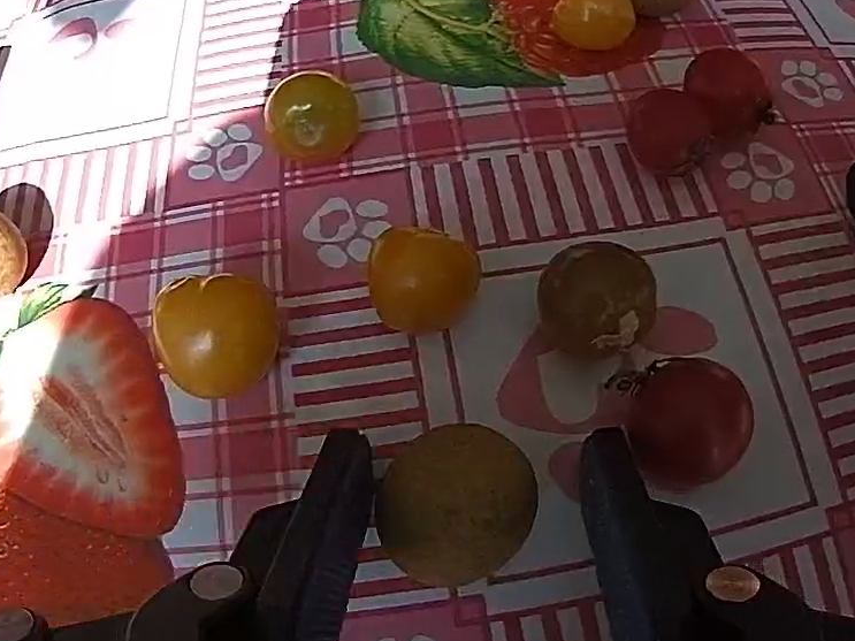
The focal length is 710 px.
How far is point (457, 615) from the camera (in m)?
0.11
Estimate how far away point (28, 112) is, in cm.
17.3
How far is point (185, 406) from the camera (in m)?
0.13
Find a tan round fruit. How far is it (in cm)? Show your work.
Location: (458, 502)
Endpoints: (398, 450), (511, 558)
Apparent size = √((511 - 398)² + (558 - 450)²) = 156 px
Actual size ≈ 2.5 cm
Depth = focal length · actual size / apparent size = 710 · 2.5 / 156 = 11.4 cm
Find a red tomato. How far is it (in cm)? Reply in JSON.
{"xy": [691, 421], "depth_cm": 11.3}
